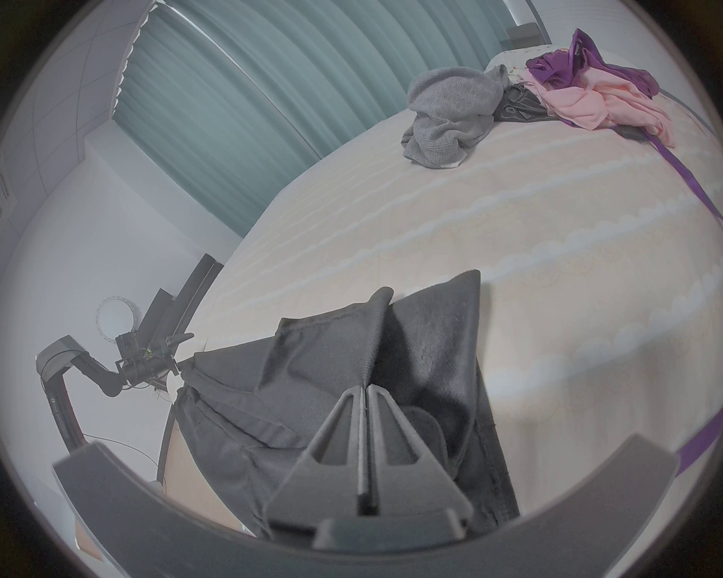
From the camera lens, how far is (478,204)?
165mm

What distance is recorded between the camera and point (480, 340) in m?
0.105

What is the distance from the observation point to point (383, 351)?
12.5 centimetres

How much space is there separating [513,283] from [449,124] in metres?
0.227

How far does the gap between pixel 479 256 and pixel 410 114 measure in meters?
0.823

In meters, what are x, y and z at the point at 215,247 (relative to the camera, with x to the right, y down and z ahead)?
(-1.827, -0.517, 2.084)

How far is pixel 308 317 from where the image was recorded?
0.211 meters

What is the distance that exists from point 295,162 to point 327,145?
34.7 cm

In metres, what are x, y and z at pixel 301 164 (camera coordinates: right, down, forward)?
(-0.506, -1.069, 1.461)

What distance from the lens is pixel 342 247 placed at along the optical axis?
264mm

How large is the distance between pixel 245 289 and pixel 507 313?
506 mm

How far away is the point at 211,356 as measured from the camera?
1.029 ft

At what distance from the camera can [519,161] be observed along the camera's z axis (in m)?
0.160

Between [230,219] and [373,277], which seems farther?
[230,219]

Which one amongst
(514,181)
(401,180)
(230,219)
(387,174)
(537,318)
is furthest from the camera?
(230,219)

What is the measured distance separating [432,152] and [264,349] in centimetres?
33.1

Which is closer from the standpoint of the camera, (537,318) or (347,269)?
(537,318)

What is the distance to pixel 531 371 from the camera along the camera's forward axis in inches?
3.13

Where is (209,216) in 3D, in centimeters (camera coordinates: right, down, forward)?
(-194.2, -92.2, 202.6)

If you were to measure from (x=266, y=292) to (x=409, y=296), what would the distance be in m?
0.289

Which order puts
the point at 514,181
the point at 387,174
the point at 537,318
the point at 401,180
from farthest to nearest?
the point at 387,174 → the point at 401,180 → the point at 514,181 → the point at 537,318

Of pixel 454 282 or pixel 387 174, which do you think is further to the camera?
pixel 387 174

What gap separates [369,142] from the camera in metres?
0.632
